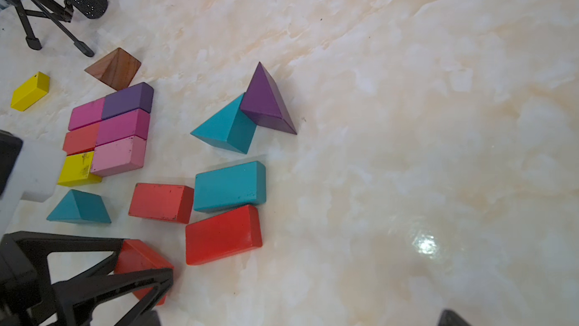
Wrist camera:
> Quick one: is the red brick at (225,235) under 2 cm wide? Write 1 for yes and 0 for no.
0
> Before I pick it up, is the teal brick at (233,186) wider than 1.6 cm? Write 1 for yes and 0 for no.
1
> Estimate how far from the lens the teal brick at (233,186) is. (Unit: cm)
22.3 cm
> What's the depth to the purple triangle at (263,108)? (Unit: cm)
21.5 cm
